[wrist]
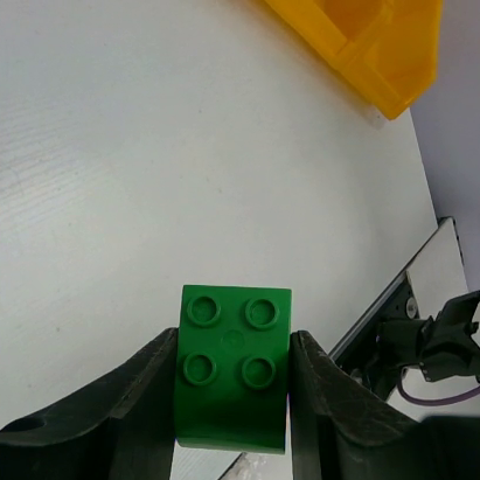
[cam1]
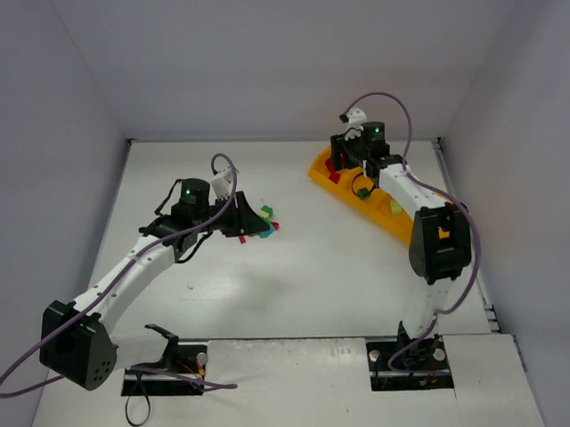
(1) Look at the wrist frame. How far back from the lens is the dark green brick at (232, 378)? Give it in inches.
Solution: 5.0 inches
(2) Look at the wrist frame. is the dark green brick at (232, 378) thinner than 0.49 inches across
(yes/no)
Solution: No
